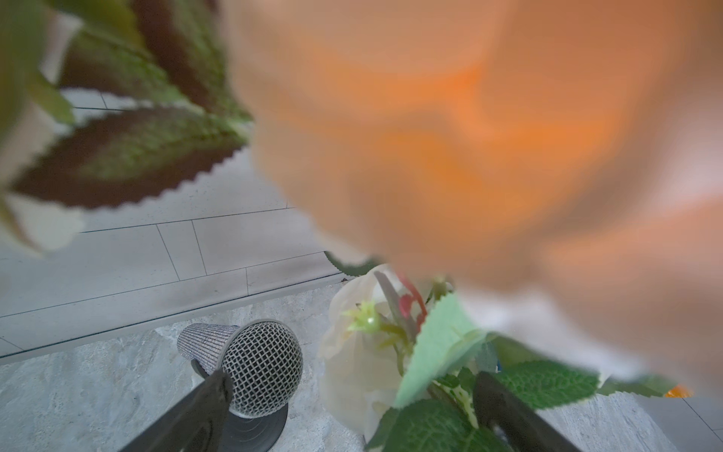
How big is the gap between the gripper tips and the microphone @ (262, 367)? Measure in inches. Just the number.
=> 2.9
